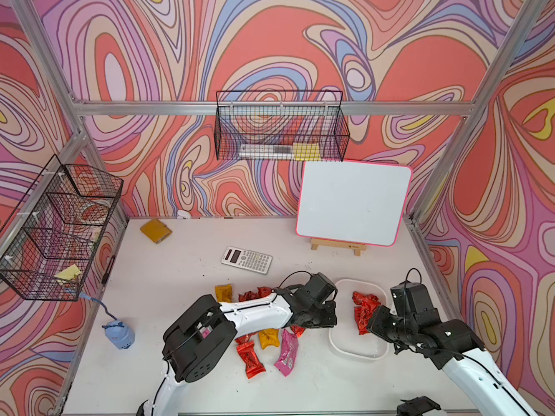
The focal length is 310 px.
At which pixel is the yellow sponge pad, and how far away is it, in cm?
(155, 229), 118.1 cm
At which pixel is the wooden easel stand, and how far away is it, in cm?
(358, 249), 106.8 cm
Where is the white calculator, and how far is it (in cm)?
(241, 259), 108.2 cm
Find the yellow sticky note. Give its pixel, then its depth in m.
(72, 271), 0.729 m
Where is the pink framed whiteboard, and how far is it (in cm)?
(357, 202), 104.2 cm
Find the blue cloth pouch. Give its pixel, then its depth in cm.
(122, 337), 85.7 cm
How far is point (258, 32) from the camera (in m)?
0.794
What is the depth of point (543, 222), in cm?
70.7
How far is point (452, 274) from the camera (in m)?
1.053
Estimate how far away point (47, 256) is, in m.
0.766
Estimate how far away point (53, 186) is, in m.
0.792
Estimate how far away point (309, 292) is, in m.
0.717
